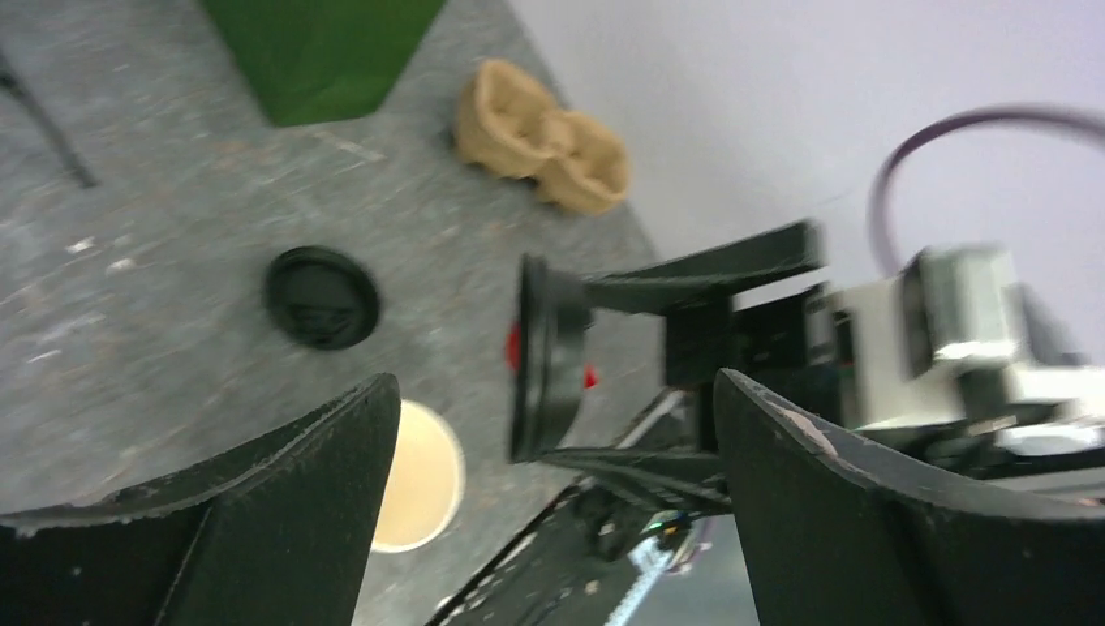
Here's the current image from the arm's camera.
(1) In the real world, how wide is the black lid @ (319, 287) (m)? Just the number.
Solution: 0.088
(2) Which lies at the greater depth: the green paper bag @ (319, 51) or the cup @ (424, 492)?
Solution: green paper bag
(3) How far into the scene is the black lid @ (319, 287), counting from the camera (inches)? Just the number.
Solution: 18.1
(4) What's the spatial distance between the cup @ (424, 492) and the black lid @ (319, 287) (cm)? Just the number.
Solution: 20.8
